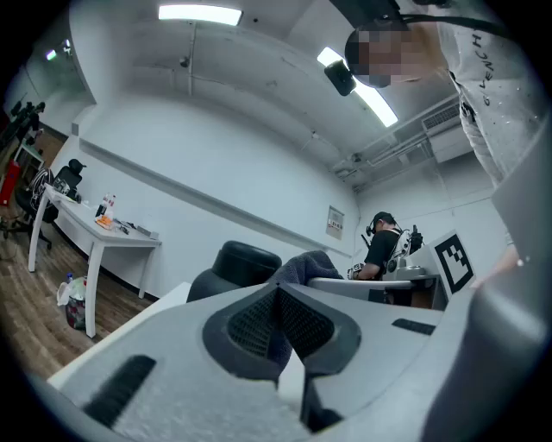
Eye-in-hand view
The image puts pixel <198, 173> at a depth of 1.5 m.
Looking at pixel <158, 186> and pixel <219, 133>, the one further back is pixel <219, 133>.
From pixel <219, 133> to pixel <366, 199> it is 3.3 m.
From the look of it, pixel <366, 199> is 2.7 m from the camera.
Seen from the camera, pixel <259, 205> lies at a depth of 1.8 m.
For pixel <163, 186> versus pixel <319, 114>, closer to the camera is pixel <163, 186>.
